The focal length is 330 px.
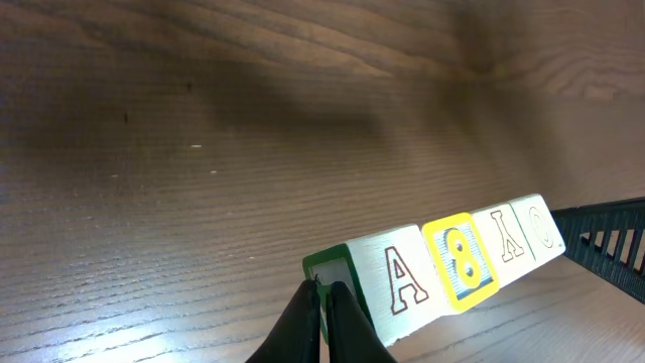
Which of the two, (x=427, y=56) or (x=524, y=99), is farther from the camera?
(x=524, y=99)

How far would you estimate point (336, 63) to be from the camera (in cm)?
24.4

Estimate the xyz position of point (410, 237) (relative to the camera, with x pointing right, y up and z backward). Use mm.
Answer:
(27, -17, -102)

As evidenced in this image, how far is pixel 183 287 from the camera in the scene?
0.19 m

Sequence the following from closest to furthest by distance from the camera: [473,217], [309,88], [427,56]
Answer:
[473,217] < [309,88] < [427,56]

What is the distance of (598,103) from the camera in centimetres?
49.0

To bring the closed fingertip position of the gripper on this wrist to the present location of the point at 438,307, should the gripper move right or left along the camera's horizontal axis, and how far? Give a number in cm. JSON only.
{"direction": "right", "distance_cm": 3.6}

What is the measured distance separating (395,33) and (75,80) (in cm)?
22.9

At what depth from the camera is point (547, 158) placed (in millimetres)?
407

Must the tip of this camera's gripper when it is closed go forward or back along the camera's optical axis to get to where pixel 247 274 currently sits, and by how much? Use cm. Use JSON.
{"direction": "forward", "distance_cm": 11.0}

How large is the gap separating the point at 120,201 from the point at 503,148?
35.7cm

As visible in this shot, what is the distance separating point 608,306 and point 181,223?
0.63m

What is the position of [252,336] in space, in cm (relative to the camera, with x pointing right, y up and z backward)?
(-4.6, -9.8, -20.6)

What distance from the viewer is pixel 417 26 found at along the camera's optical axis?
0.951ft

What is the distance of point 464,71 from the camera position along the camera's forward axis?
1.057 feet

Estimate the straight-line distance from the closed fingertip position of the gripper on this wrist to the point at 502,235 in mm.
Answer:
79

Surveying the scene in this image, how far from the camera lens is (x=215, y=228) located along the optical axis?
0.643 ft

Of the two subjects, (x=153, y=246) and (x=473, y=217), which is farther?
(x=153, y=246)

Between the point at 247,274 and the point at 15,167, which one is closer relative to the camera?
the point at 15,167

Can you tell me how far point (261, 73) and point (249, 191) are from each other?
0.08 metres

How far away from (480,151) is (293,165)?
0.21 m

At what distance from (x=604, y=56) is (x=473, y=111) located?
358 mm

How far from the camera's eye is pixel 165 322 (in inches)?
7.12

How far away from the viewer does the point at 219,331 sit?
0.643ft

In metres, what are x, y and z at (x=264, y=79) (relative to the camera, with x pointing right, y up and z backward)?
(-0.039, 0.067, -0.214)

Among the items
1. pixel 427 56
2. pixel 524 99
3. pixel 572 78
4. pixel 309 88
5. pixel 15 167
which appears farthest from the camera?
pixel 572 78

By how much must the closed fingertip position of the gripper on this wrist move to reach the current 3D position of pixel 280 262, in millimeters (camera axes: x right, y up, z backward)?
(-28, -20, -122)
